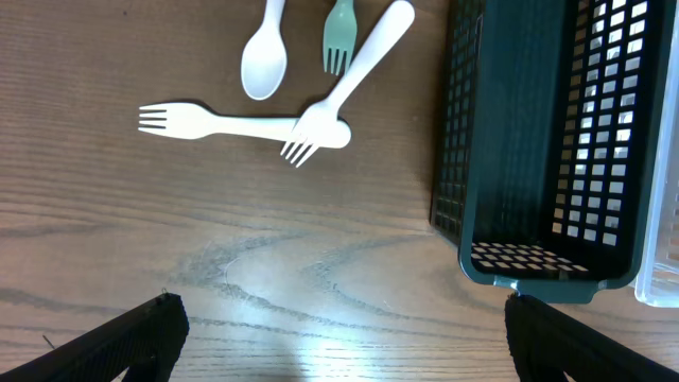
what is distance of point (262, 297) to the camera 11.1 inches
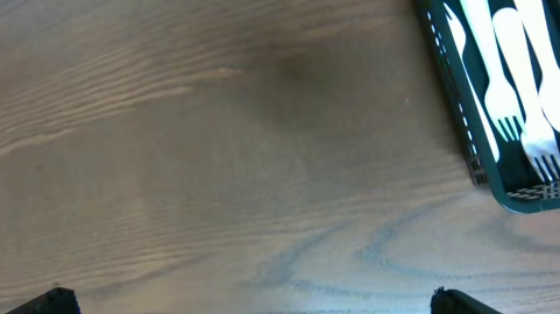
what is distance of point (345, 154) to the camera 15.0 inches
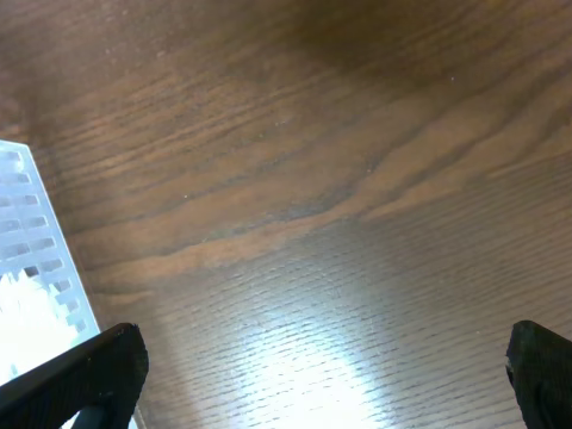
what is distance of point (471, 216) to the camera 8.5 inches
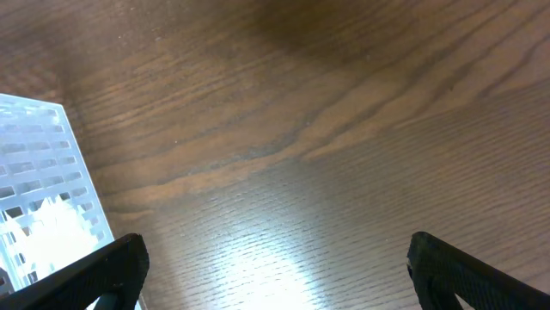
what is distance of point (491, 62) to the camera 8.4 inches
